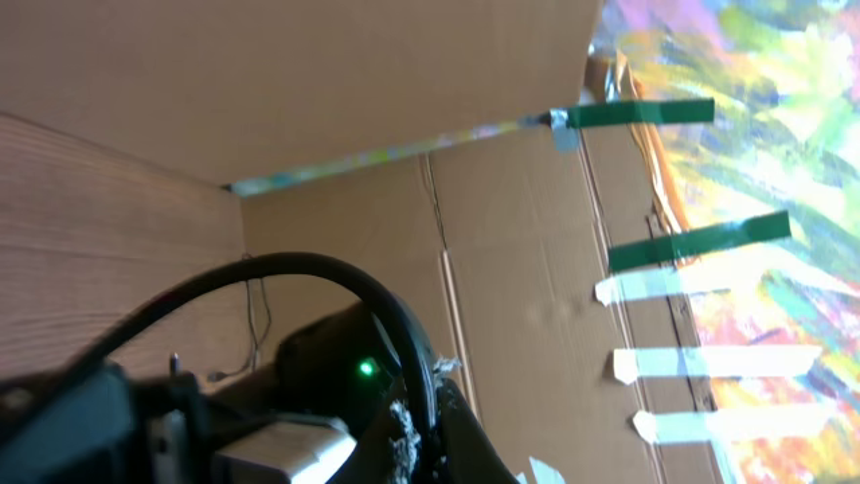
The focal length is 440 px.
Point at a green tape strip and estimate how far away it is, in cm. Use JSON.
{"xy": [733, 234], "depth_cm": 78.8}
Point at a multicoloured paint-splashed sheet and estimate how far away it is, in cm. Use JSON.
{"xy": [762, 54], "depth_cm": 81.1}
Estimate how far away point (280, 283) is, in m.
0.951
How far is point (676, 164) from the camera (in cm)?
82.0
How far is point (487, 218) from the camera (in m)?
0.879
